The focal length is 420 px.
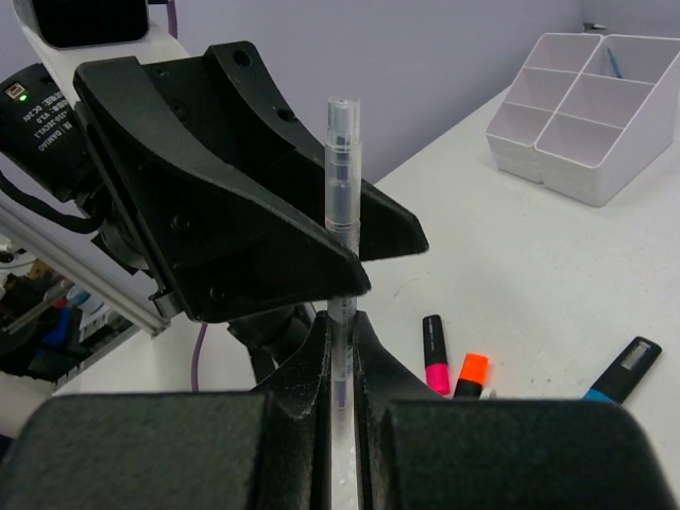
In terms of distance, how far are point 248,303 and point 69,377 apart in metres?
0.925

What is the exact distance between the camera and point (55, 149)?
20.7 centimetres

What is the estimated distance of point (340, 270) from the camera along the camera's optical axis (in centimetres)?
12.8

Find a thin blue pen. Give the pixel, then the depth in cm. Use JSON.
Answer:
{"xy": [614, 58], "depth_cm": 51.5}

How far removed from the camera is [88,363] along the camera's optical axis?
867mm

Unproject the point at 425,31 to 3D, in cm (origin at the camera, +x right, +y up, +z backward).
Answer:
(13.4, 40.0, -72.0)

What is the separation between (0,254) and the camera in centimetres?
118.7

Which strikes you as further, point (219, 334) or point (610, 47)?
point (219, 334)

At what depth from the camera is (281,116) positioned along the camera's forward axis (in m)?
0.172

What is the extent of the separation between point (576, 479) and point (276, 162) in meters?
0.154

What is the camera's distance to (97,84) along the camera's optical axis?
133 millimetres

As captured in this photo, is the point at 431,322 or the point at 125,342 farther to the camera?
the point at 125,342

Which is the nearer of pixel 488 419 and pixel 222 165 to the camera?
pixel 488 419

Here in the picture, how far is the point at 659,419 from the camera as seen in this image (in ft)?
1.185

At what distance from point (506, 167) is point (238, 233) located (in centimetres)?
58.2

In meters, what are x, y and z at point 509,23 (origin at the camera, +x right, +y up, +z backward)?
(0.300, 0.442, -0.770)

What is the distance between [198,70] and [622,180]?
0.528 meters

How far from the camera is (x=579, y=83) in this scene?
20.73 inches
